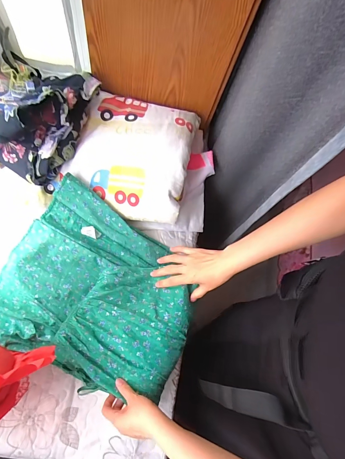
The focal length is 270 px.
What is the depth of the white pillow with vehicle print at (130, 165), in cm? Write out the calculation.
Edge pixels: (61, 168), (181, 195)
Real size ≈ 26.8 cm
Size in the image = √((181 − 61)² + (195 − 168)²) = 123 px
Distance from the camera = focal length × real size / size in the image = 270 × 26.8 / 123 = 58.8 cm
